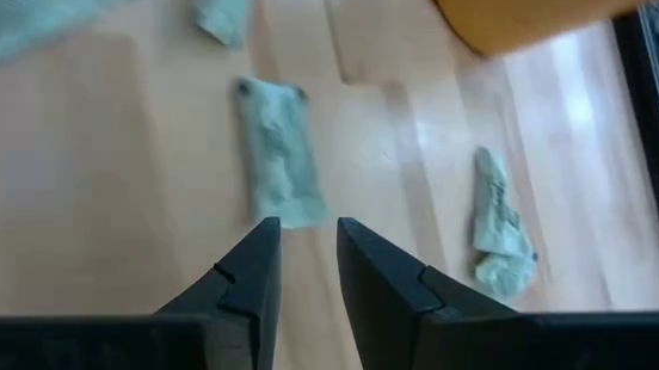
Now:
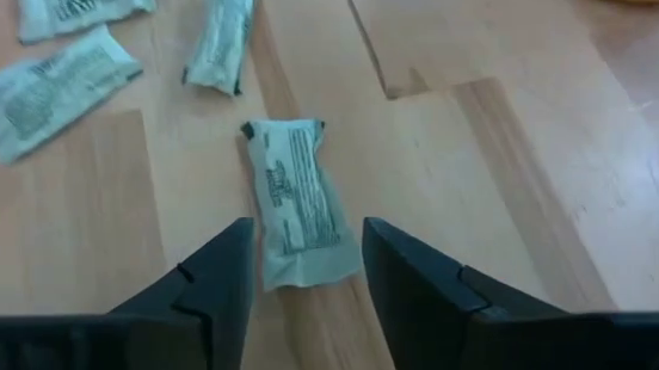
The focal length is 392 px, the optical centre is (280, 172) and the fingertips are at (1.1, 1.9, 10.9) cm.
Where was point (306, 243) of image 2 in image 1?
[291, 195]
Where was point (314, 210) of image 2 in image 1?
[297, 168]
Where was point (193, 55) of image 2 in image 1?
out of view
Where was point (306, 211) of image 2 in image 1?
[291, 168]
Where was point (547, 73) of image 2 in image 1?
[430, 85]
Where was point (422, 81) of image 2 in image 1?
[365, 73]
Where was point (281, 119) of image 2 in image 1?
[270, 82]
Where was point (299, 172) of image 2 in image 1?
[288, 134]
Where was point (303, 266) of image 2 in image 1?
[289, 214]
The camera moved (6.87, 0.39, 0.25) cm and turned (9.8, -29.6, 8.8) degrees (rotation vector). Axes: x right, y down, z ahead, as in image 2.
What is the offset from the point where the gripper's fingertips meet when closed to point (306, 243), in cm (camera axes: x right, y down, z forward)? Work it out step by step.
Same point in image 1: (291, 195)
Lens distortion: small
With the camera's turn undone = (291, 195) rotated by (-9.8, 29.6, -8.8) degrees = (531, 255)
Parallax in x = 531 − 306 = 225 px
Pixels from centre = 531 − 280 = 251 px
Depth = (focal length × move right − pixels from centre × move ahead) ÷ parallax = (392 × 6.87 − 251 × 0.25) ÷ 225 = (2693.04 − 62.75) ÷ 225 = 2630.29 ÷ 225 = 11.7 cm
Right of the camera = (x − centre x) × depth ÷ focal length = (306 − 280) × 11.7 ÷ 392 = 0.8 cm
Down from the camera = (y − centre y) × depth ÷ focal length = (243 − 172) × 11.7 ÷ 392 = 2.1 cm
From the fingertips = (right, down, depth) − fingertips = (0.8, 2.1, 11.7) − (1.1, 1.9, 10.9) = (-0.3, 0.2, 0.8) cm
If I closed now, would that point be between the fingertips? maybe
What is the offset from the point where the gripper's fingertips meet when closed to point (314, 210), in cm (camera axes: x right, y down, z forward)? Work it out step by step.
Same point in image 1: (297, 168)
Lens distortion: small
With the camera's turn undone = (297, 168) rotated by (-9.8, 29.6, -8.8) degrees = (532, 221)
Parallax in x = 532 − 314 = 218 px
Pixels from centre = 532 − 280 = 252 px
Depth = (focal length × move right − pixels from centre × move ahead) ÷ parallax = (392 × 6.87 − 252 × 0.25) ÷ 218 = (2693.04 − 63) ÷ 218 = 2630.04 ÷ 218 = 12.1 cm
Right of the camera = (x − centre x) × depth ÷ focal length = (314 − 280) × 12.1 ÷ 392 = 1.0 cm
Down from the camera = (y − centre y) × depth ÷ focal length = (210 − 172) × 12.1 ÷ 392 = 1.2 cm
From the fingertips = (right, down, depth) − fingertips = (1.0, 1.2, 12.1) − (1.1, 1.9, 10.9) = (-0.1, -0.7, 1.2) cm
If I closed now, would that point be between the fingertips? maybe
